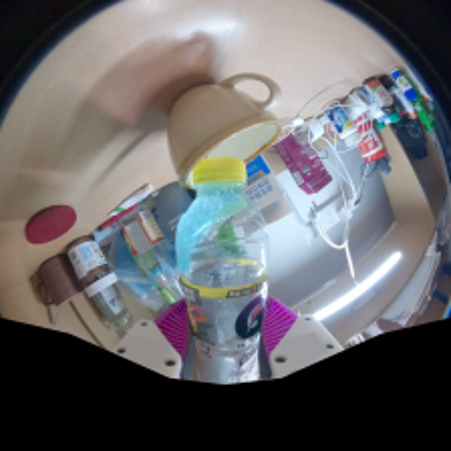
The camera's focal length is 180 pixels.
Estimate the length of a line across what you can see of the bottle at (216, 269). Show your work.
Physical size ≈ 5.0 cm
Edges: (180, 269), (266, 269)
Size in the image = 266 - 180 = 86 px
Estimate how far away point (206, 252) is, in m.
0.090
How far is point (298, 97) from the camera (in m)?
0.220
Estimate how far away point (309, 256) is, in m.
0.611
